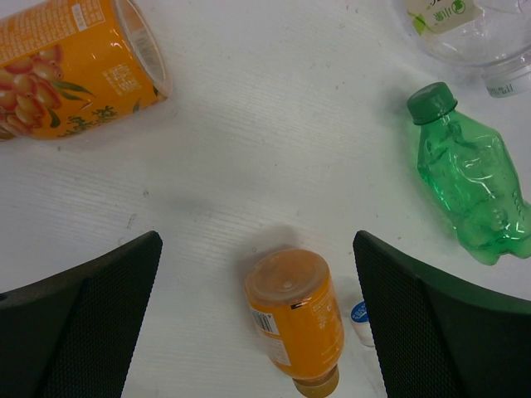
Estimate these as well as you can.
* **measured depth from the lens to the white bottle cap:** 267 millimetres
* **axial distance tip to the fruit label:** 65 millimetres
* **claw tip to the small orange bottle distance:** 79 millimetres
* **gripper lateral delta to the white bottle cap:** right: 81 millimetres
